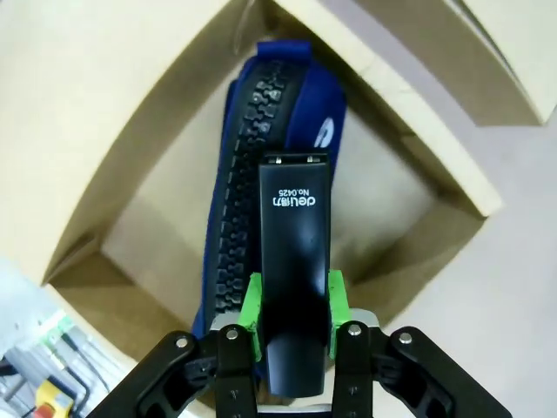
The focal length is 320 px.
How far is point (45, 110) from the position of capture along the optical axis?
14.8cm

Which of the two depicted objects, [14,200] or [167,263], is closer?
[14,200]

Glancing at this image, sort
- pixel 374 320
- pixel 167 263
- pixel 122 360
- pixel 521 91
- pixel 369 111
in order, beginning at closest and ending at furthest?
pixel 374 320 < pixel 521 91 < pixel 122 360 < pixel 369 111 < pixel 167 263

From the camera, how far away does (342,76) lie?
176 millimetres

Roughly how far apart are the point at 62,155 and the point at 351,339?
7.00 inches

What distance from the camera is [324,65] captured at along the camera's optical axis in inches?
7.22

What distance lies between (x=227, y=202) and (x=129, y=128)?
0.071 m

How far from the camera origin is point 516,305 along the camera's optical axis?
0.257m

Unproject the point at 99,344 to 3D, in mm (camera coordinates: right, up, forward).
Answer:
(-120, -86, 175)

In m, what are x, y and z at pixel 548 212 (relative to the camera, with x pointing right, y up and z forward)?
(0.272, 0.002, 0.236)

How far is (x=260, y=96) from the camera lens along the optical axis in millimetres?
150

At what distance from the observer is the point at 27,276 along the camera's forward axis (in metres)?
0.165

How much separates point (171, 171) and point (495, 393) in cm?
44.0

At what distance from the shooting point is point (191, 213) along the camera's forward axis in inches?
9.66

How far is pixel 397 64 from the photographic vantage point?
0.712ft

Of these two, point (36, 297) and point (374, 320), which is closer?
point (374, 320)

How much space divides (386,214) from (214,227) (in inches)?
5.57

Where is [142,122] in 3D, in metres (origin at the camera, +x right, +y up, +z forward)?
(-0.080, 0.054, 0.168)

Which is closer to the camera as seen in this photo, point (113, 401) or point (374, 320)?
point (113, 401)

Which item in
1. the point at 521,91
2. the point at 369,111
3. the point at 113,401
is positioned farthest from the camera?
the point at 369,111

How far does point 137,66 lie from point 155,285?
184mm

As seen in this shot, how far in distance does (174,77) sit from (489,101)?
8.27 inches

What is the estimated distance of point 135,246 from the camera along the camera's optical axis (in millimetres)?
252
